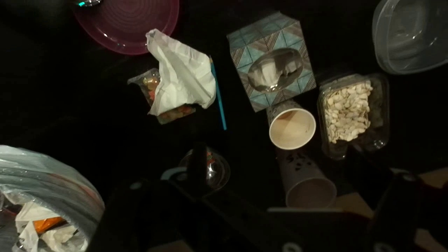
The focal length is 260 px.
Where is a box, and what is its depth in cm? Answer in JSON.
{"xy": [273, 33], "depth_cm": 37.6}
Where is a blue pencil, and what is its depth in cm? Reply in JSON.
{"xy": [224, 127], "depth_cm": 59.9}
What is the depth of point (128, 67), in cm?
51.8
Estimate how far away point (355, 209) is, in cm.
70.6
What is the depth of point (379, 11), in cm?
46.6
